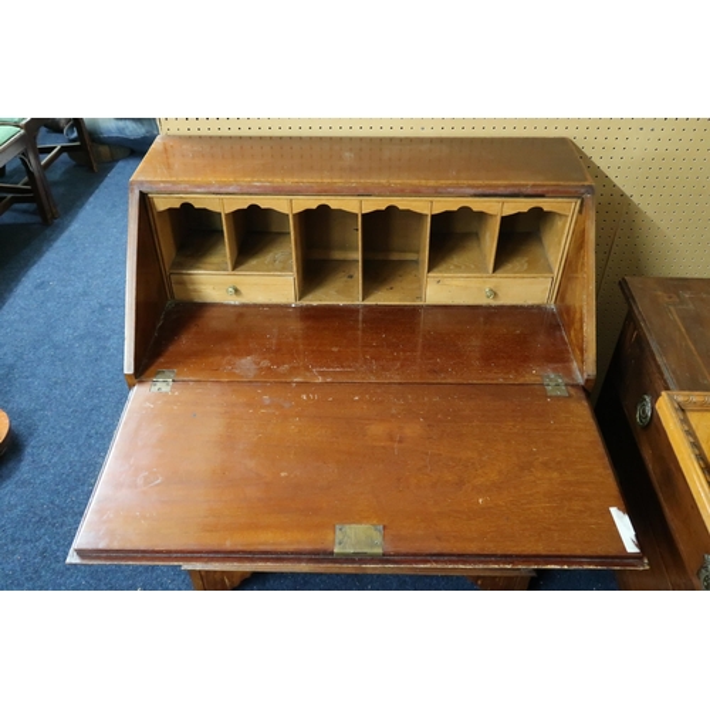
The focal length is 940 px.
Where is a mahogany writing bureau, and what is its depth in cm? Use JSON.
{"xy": [359, 362], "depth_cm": 182.3}
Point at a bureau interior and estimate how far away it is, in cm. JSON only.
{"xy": [368, 247], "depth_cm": 203.6}
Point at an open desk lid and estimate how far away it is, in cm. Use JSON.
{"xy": [355, 479], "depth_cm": 162.2}
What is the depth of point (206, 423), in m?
1.71
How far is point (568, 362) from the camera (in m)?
1.81
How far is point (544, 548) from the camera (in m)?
1.53
